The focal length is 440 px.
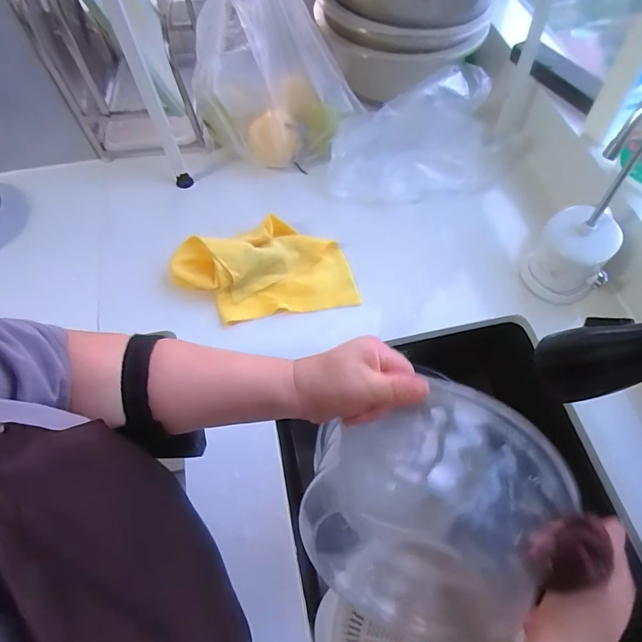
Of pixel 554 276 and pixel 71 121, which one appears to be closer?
pixel 554 276

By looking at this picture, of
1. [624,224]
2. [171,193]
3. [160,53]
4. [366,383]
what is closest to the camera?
[366,383]

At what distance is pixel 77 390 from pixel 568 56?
79.7 centimetres

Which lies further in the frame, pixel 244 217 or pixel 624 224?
pixel 244 217

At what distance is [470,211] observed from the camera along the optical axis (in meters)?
0.742

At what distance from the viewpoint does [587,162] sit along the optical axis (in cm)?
69.3

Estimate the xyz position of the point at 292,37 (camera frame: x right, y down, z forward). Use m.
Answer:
(-0.038, -0.425, 0.701)

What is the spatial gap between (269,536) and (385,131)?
627 mm

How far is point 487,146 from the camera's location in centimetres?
75.7

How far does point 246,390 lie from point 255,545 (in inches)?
8.35

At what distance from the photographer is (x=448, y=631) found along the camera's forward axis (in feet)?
1.789

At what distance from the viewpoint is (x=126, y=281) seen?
86.5 cm

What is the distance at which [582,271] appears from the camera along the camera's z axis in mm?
564

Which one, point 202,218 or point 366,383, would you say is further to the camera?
point 202,218

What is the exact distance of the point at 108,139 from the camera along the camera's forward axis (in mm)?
776

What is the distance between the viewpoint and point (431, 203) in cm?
73.1

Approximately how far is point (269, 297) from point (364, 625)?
463 mm

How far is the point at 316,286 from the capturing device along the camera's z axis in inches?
25.09

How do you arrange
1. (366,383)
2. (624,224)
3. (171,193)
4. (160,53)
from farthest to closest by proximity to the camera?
(171,193) > (160,53) > (624,224) > (366,383)

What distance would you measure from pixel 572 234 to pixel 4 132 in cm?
86.9

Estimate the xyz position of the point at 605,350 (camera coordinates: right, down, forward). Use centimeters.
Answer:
(17.4, 1.8, 25.3)

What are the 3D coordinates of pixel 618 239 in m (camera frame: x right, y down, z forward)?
(0.381, -0.102, 0.537)

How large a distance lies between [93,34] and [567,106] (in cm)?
84.4
